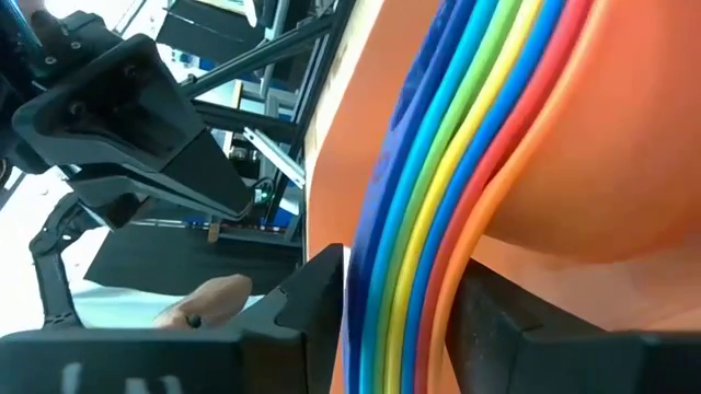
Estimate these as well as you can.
Q: How far is the spot at 670,348 from me, looking through this camera?
A. 7 cm B. 3 cm
A: B. 3 cm
Q: What's the depth to the spot at 48,34?
A. 8 cm B. 14 cm C. 5 cm
A: B. 14 cm
Q: From where this photo was taken, how far away is the spot at 292,158?
A. 32 cm B. 67 cm C. 16 cm
A: B. 67 cm
Q: Compute the norm of the vector from the spot at 670,348 to the spot at 558,270.
A. 12 cm B. 6 cm
A: A. 12 cm
Q: What depth would a depth sensor at the camera report for the spot at 558,270?
A. 8 cm B. 14 cm C. 25 cm
A: B. 14 cm
Q: Is the spot at 421,284 nearer to the point the photo was taken from than the spot at 317,46?
A. No B. Yes
A: B. Yes
Q: Could you work out the distance between the spot at 292,158 and the spot at 48,34?
A. 24 cm B. 36 cm C. 78 cm D. 53 cm
A: D. 53 cm
Q: Estimate how far from the lens the spot at 417,211 is.
A. 8 cm B. 6 cm
A: A. 8 cm
